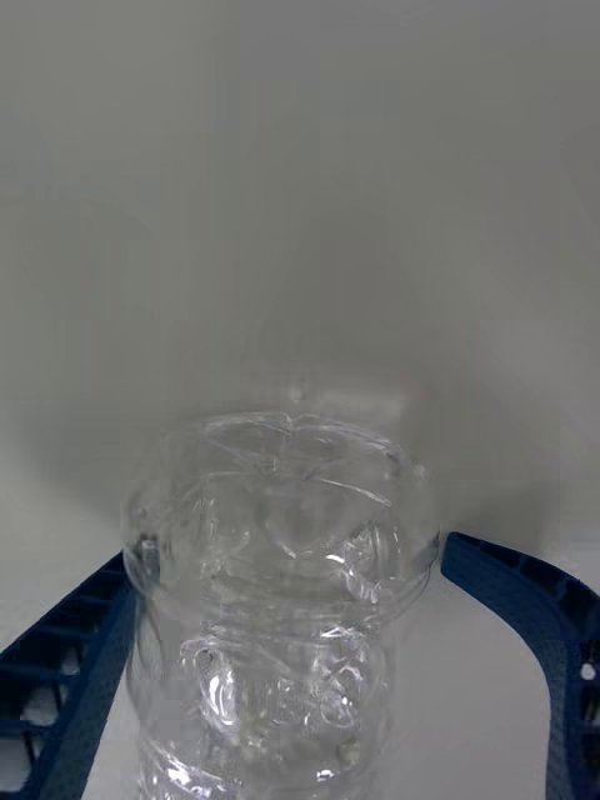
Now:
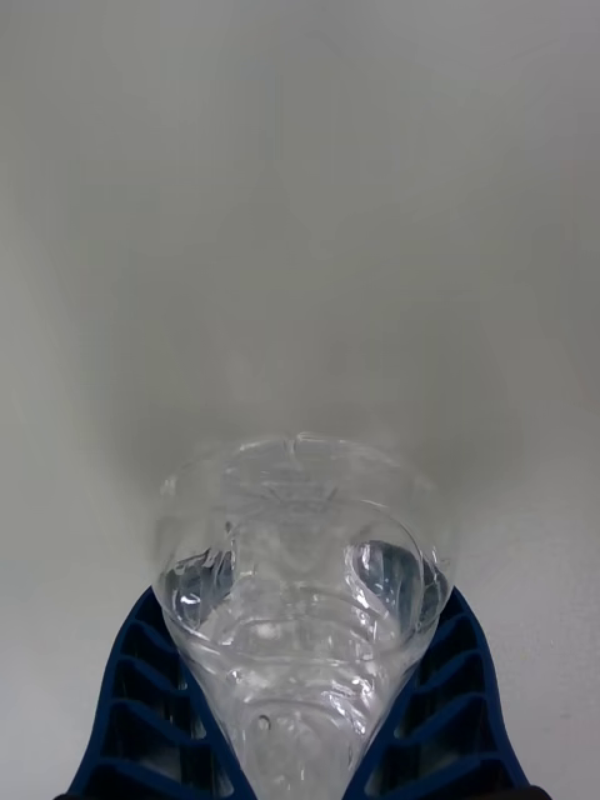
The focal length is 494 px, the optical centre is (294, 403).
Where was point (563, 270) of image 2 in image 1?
[520, 277]
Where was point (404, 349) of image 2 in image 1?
[358, 381]
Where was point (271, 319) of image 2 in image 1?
[213, 365]
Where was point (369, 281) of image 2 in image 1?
[310, 314]
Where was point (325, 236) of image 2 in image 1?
[256, 271]
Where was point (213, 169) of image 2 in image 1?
[125, 212]
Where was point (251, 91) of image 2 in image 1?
[151, 121]
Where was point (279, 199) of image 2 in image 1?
[200, 236]
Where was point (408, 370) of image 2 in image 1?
[366, 403]
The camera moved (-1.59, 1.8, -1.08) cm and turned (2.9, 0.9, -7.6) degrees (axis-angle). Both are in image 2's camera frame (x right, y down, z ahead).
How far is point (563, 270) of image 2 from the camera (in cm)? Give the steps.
Match in image 1: (520, 277)
Lens distortion: small
Without the rotation = (520, 277) rotated by (-2.9, -0.9, 7.6) degrees = (521, 334)
Disparity in y = 334 − 270 = 64 px
Pixels from centre = 334 − 403 = -69 px
Depth = (focal length × move down − pixels from centre × move ahead) / disparity = (494 × 1.8 − (-69) × (-1.08)) / 64 = (889.2 − 74.52) / 64 = 814.68 / 64 = 12.7 cm
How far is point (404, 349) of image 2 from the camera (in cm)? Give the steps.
Match in image 1: (358, 381)
Lens distortion: small
Without the rotation = (358, 381) rotated by (-2.9, -0.9, 7.6) degrees = (351, 414)
Disparity in y = 414 − 349 = 65 px
Pixels from centre = 414 − 403 = 11 px
Depth = (focal length × move down − pixels from centre × move ahead) / disparity = (494 × 1.8 − 11 × (-1.08)) / 65 = (889.2 − (-11.88)) / 65 = 901.08 / 65 = 13.9 cm
